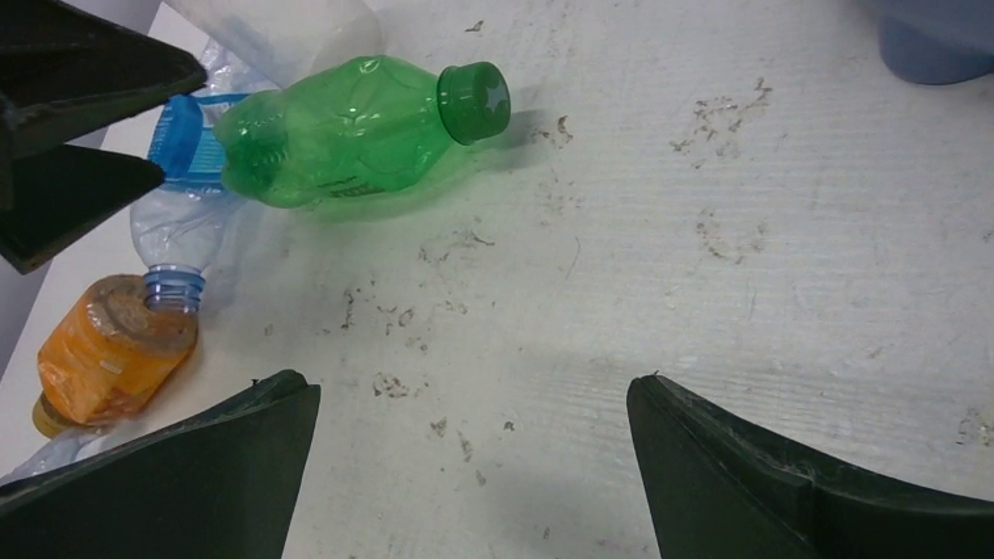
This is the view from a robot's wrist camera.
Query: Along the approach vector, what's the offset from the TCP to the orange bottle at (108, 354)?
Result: Around 10.2 centimeters.
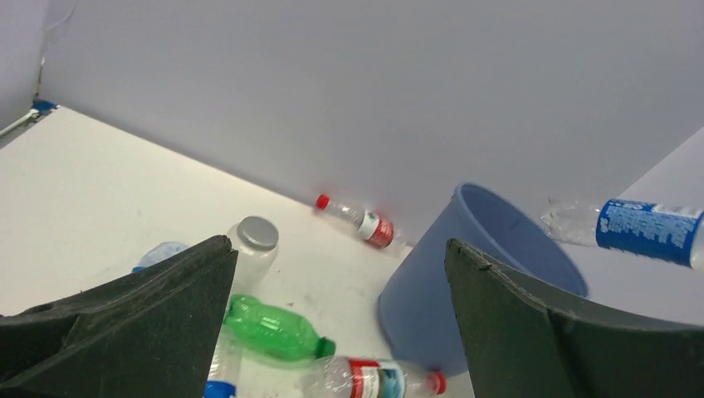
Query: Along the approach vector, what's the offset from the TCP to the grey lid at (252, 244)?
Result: Around 16.0 centimeters.
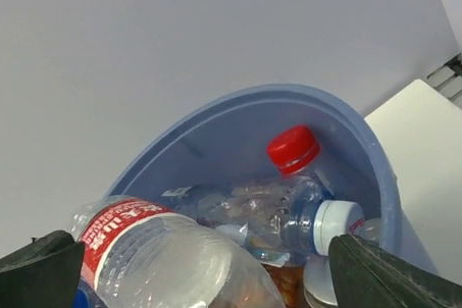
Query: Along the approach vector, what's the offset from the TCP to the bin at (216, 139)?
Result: Around 16.4 centimeters.
